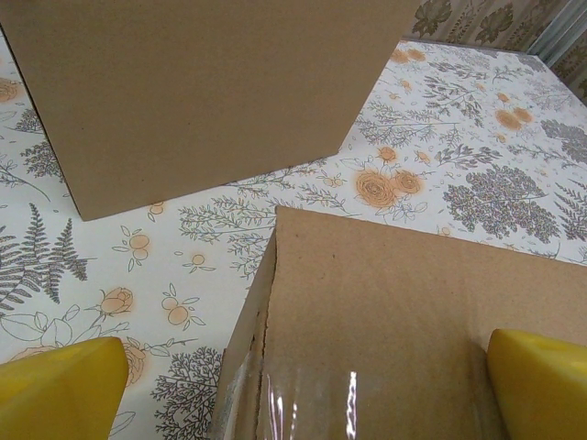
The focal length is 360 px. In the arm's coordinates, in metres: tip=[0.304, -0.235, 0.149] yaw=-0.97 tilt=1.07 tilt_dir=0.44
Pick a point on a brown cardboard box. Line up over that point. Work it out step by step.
Brown cardboard box: at (166, 100)
Where the gripper would land: (303, 351)
Offset right in the picture ≈ -0.062 m
Offset up in the picture ≈ 0.141 m
Picture right, in the arm's axes = (cos(yaw), sin(yaw)) = (cos(-0.97), sin(-0.97)) = (0.565, -0.825)
Picture up, in the arm's axes = (-sin(yaw), cos(yaw)) = (0.825, 0.565)
Move = offset right × picture right + offset up × picture up = -0.062 × (0.565, -0.825) + 0.141 × (0.825, 0.565) = (0.081, 0.131) m
Target = tip + move = (0.304, -0.235) + (0.081, 0.131) = (0.385, -0.104) m
Distance to move = √(0.081² + 0.131²) = 0.154 m
Lined up before moving (within 0.02 m)? 0.154 ≥ 0.02, so no
